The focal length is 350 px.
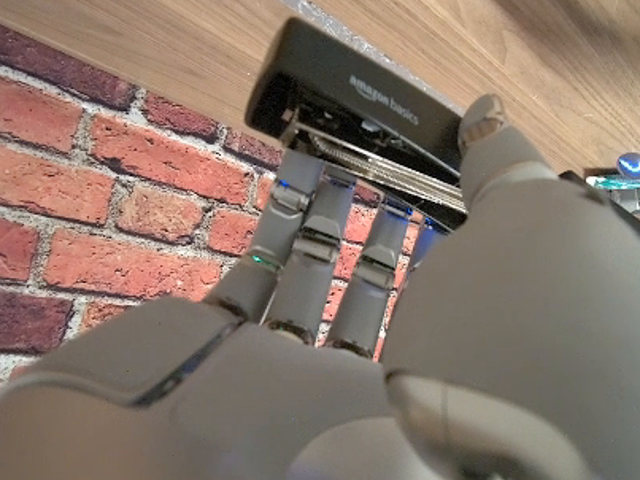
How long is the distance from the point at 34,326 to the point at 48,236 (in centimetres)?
9.2

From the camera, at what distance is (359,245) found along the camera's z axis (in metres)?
0.627

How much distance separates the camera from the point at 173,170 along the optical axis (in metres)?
0.515

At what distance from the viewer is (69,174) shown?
1.521 feet

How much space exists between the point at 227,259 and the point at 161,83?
218mm

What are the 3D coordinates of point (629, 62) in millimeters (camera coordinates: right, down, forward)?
(271, -144, 278)

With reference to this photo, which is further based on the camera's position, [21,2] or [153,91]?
[153,91]

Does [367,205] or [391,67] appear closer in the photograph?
[391,67]

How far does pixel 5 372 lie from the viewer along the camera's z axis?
417mm

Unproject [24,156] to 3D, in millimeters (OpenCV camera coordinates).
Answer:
(-313, -81, 448)

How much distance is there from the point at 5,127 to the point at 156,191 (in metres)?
0.145

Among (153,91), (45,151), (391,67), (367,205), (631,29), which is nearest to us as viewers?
(631,29)

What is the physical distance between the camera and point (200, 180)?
0.529 meters

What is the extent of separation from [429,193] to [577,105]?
1.082ft

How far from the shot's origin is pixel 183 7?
36.0 centimetres

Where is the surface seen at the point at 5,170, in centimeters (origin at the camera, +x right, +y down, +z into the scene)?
(-32.6, -6.5, 44.1)

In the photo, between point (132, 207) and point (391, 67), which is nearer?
point (391, 67)

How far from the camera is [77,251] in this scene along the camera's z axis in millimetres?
457

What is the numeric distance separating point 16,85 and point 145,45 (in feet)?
0.494

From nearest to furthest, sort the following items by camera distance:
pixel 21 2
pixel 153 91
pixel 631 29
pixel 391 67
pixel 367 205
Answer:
pixel 631 29
pixel 391 67
pixel 21 2
pixel 153 91
pixel 367 205

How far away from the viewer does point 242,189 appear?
0.553 m

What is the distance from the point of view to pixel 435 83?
36.4cm

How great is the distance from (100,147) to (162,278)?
0.160 meters
